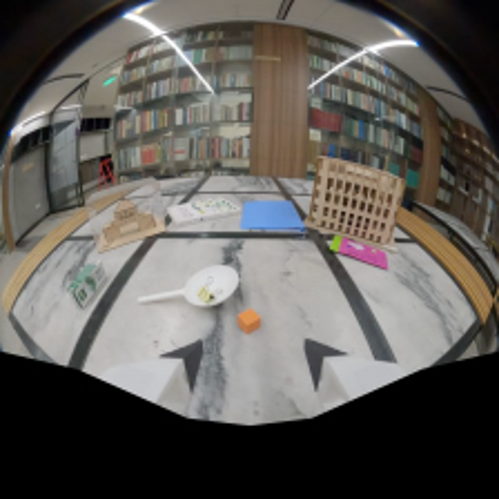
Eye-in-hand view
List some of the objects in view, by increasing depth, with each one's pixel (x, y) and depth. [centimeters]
1. orange cube: [248, 321], 30.8 cm
2. white pan: [221, 279], 39.7 cm
3. pink card: [377, 257], 53.0 cm
4. wooden lattice model: [357, 201], 59.4 cm
5. wooden building model: [128, 219], 61.1 cm
6. blue folder: [257, 214], 78.2 cm
7. red stand: [105, 177], 391.9 cm

